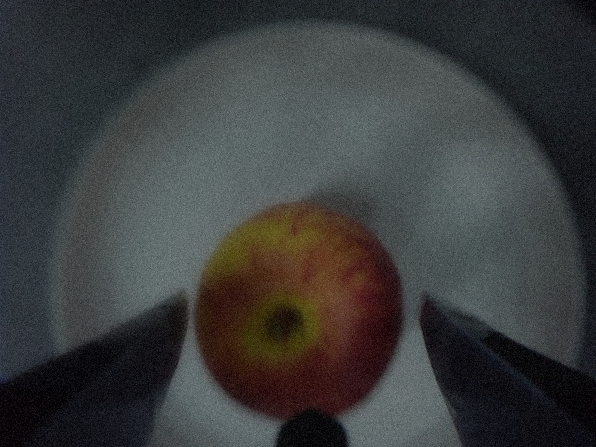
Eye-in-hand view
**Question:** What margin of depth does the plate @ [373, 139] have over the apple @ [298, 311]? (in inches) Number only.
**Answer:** 2.2

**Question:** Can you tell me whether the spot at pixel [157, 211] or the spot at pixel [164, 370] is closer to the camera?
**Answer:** spot at pixel [164, 370]

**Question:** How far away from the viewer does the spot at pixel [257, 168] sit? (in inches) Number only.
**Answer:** 7.2

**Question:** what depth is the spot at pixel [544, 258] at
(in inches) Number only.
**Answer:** 6.2

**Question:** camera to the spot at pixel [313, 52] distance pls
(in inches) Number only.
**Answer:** 6.2

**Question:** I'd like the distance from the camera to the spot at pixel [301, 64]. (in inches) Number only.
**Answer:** 6.4

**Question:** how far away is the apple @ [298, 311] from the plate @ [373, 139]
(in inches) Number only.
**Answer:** 3.5

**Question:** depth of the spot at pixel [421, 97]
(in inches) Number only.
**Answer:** 6.3

